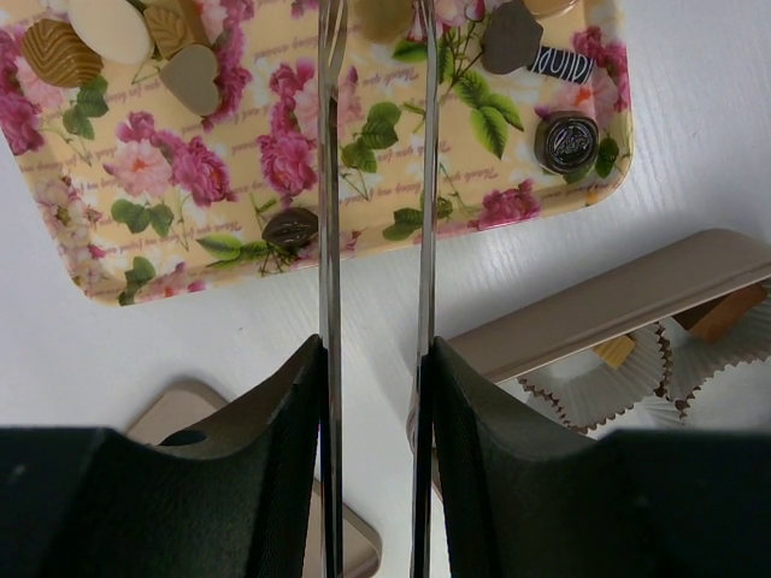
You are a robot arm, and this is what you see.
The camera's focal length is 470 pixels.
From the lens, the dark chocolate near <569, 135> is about 0.204 m away.
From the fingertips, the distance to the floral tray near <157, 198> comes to 0.174 m.
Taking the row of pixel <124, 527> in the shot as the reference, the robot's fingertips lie above it.
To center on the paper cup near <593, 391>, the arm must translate right.
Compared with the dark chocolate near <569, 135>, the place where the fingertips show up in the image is lower.
